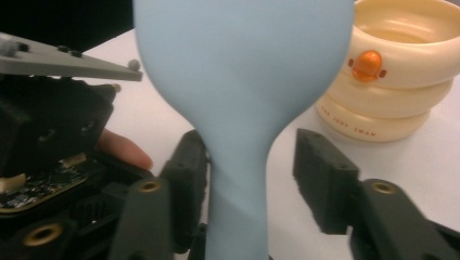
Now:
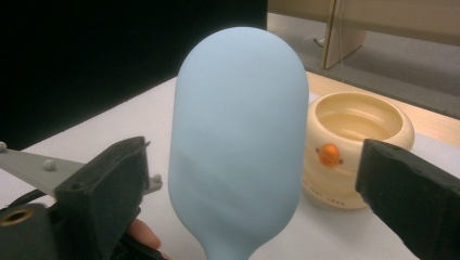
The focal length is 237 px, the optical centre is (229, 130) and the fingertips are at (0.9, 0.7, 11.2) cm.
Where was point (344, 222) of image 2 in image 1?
[370, 156]
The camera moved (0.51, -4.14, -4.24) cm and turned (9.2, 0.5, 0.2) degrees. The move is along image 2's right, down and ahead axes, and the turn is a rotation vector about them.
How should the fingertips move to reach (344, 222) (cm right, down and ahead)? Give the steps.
Same point in image 1: (370, 156)
Lens distortion: small
Without the rotation = (370, 156) rotated by (-9.2, -0.5, -0.2) degrees = (372, 195)
Shift in x = 372 - 344 = 28 px
Pixels from centre = 372 - 229 = 143 px
Depth = (focal length * move right - pixels from centre * move ahead) / shift = (237 * 0.51 - 143 * (-4.24)) / 28 = (120.87 - (-606.32)) / 28 = 727.19 / 28 = 26.0 cm
Right of the camera ~ 12.7 cm
Down from the camera ~ 10.3 cm
From the fingertips = (right, down, depth) - fingertips = (12.7, 10.3, 26.0) - (0.9, 0.7, 11.2) = (11.8, 9.6, 14.8) cm
Would closing now pinch that exact spot? no
